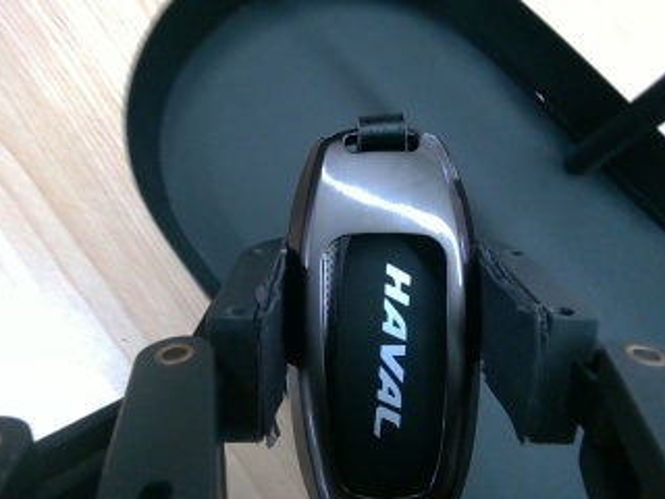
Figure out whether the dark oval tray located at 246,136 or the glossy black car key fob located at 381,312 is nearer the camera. The glossy black car key fob is closer to the camera.
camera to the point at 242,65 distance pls It's roughly 19.7 centimeters from the lens.
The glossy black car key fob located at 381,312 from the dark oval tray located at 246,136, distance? I'd say 12.9 centimeters.
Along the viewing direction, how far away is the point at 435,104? 18.9 centimeters from the camera.
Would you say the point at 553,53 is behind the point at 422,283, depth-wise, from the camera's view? yep
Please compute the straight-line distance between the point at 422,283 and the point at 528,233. 11.1 centimeters or so.
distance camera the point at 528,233 Its depth is about 17.7 centimeters.
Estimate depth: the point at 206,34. Roughly 19.7 centimeters.
